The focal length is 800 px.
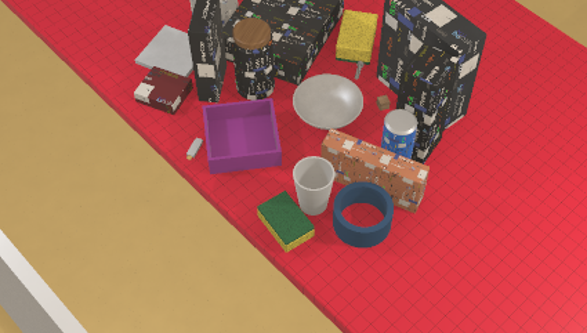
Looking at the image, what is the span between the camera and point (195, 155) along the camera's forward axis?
1384mm

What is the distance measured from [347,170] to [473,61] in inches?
10.86

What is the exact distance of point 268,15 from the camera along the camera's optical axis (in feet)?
4.921

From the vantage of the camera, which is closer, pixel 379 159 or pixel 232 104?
pixel 379 159

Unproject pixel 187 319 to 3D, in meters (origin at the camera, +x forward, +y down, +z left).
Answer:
(2.020, 0.381, 0.262)

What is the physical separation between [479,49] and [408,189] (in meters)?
0.261

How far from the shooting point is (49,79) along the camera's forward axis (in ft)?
8.148

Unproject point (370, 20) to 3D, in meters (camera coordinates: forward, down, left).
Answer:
(1.520, -0.282, -0.149)

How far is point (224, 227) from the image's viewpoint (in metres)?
2.173

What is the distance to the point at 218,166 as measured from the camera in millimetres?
1348

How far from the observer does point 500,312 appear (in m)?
1.207

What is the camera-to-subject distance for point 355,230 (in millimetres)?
1240

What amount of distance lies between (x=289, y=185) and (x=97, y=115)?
1211 millimetres

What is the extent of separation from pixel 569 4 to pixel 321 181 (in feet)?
5.692

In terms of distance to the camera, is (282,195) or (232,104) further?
(232,104)

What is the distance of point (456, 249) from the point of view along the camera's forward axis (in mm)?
1272
